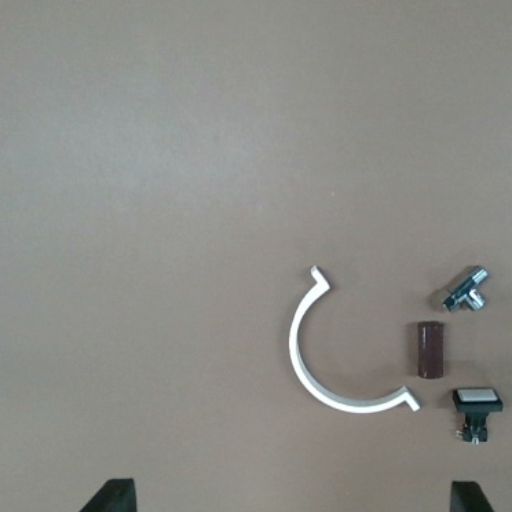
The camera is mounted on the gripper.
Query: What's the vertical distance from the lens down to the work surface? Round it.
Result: 60 centimeters
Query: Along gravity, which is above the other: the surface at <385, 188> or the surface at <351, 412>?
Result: The surface at <351, 412>
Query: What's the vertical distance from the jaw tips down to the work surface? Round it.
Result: 45 centimeters
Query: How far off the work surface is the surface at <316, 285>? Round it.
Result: 2 centimeters
